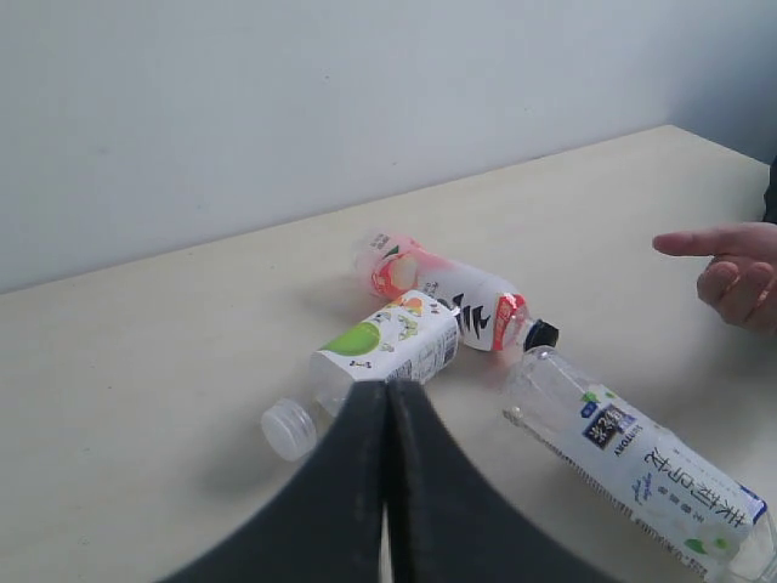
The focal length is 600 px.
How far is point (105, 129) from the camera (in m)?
0.555
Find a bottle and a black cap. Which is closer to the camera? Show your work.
Bottle: pixel (699, 513), depth ≈ 35.8 cm
Black cap: pixel (543, 334), depth ≈ 49.9 cm
Compare the depths: 35.8 < 49.9
Answer: bottle
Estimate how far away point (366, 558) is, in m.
0.062
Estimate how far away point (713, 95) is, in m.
1.009
